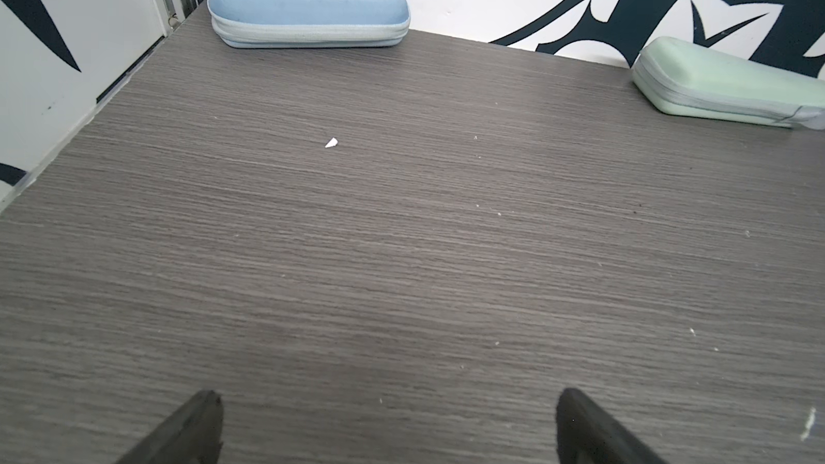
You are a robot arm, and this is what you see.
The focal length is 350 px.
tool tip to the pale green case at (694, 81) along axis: 0.258 m
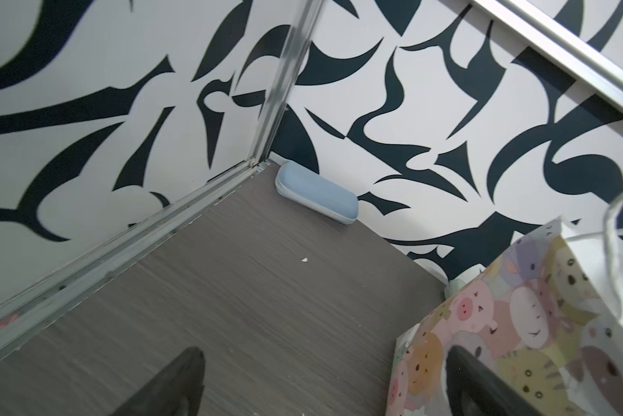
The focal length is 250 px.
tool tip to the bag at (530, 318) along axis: 0.083 m
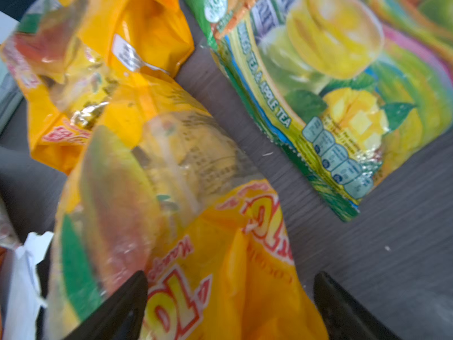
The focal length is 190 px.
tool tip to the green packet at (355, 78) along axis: 0.032 m
